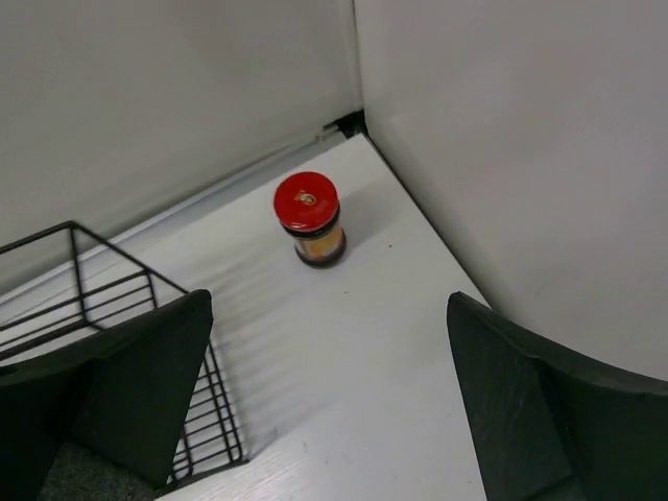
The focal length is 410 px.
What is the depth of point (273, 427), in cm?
46.0
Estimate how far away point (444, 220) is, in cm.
53.4
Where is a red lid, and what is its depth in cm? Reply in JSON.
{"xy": [305, 198], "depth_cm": 41.2}
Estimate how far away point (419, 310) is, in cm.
49.6
